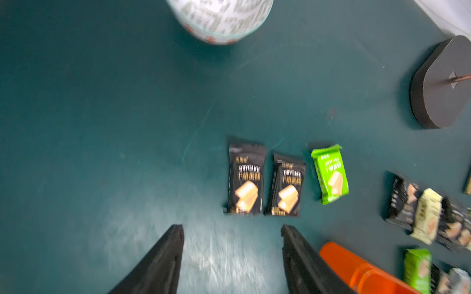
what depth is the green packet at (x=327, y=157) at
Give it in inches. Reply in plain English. The distance from the camera to the green packet at (x=327, y=157) is 9.2 inches.
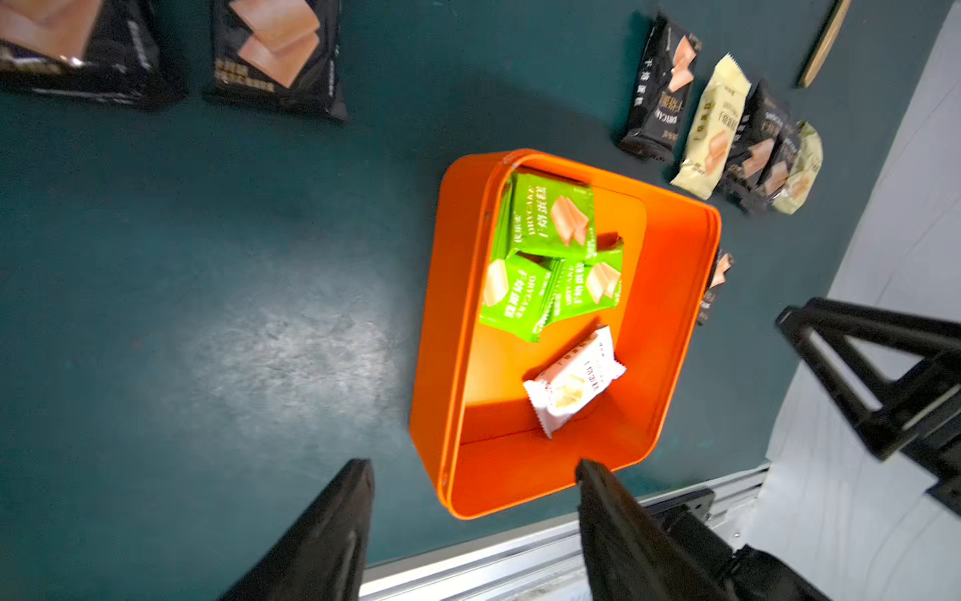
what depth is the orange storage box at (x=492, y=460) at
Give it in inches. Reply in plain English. The distance from the camera to the orange storage box at (x=492, y=460) is 9.1 inches.
